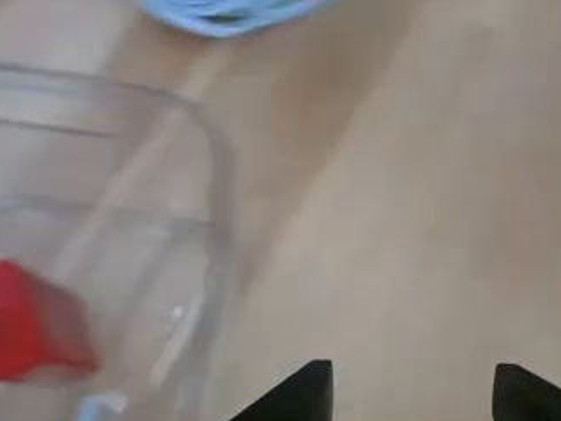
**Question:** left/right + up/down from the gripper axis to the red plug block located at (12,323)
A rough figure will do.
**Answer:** left: 15 centimeters / down: 3 centimeters

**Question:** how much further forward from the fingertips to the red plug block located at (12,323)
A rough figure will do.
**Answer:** 10 centimeters

